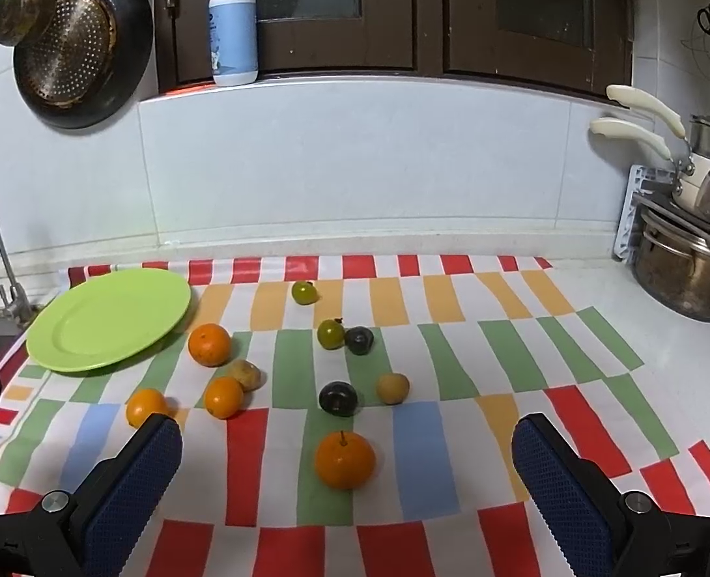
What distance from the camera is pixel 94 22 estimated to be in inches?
12.52

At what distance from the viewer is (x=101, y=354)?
0.356 m

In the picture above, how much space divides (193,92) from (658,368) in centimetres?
63.1

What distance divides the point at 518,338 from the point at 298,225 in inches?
12.27

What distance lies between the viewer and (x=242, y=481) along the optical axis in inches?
9.77

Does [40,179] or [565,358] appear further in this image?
[40,179]

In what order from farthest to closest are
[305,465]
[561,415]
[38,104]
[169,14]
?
[169,14] → [38,104] → [561,415] → [305,465]

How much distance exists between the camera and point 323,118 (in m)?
0.462

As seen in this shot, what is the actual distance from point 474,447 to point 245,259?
37.4 centimetres

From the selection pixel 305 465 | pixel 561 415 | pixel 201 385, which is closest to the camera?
pixel 305 465

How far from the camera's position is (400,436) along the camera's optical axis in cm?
28.8

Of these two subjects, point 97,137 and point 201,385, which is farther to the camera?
point 97,137

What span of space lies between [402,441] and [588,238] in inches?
18.74

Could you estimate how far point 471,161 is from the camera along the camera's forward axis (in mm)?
504

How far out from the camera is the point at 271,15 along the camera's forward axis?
0.453 m

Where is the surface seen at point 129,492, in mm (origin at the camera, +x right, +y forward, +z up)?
(-50, 70, -45)

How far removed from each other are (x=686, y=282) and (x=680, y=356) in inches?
5.03

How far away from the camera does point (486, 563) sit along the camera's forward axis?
0.190m

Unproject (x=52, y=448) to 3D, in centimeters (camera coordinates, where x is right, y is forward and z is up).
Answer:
(-25.6, 24.9, -13.5)

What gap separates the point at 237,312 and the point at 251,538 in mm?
274

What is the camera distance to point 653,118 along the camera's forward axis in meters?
0.487

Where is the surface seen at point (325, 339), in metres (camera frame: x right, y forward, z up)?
(-0.028, 0.379, -0.049)

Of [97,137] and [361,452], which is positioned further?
[97,137]
